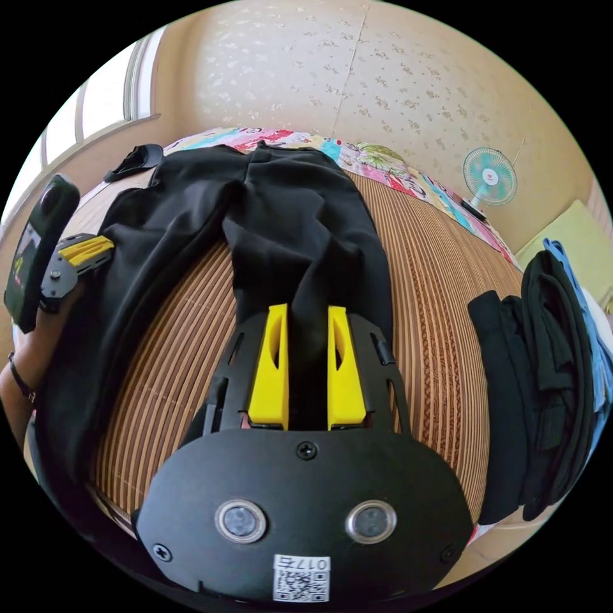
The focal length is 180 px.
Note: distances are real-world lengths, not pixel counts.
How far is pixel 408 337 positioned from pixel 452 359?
0.069 metres

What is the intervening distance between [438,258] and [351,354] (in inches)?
12.23

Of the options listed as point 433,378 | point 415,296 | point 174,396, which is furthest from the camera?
point 415,296

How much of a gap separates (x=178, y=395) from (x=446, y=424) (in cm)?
23.8

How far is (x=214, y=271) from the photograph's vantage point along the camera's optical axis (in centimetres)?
16.5

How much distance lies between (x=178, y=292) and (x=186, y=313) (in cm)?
2.7

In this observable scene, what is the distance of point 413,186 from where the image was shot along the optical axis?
0.563 meters

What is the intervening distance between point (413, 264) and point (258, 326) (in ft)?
0.819

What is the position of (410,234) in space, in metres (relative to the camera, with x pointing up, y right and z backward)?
(0.151, 0.199, -0.292)

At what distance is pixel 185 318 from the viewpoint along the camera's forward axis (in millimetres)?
134

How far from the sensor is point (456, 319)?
198mm

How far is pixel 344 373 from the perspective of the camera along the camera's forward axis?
75mm

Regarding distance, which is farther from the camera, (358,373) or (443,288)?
(443,288)

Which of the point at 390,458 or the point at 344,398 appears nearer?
the point at 390,458

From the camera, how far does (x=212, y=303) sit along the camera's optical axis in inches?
5.79

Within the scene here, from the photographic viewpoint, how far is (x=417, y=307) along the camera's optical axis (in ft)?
0.636

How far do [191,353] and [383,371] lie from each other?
0.442 ft

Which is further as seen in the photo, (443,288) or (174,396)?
(443,288)

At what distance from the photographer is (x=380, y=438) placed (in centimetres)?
4.5

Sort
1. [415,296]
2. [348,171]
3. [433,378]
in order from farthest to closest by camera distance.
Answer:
1. [348,171]
2. [415,296]
3. [433,378]

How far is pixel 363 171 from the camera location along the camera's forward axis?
0.542 meters

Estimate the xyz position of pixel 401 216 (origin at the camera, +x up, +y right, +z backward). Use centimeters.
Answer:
(21.0, 20.7, -32.8)

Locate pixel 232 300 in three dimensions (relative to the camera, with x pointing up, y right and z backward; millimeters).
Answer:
(11, -68, -153)
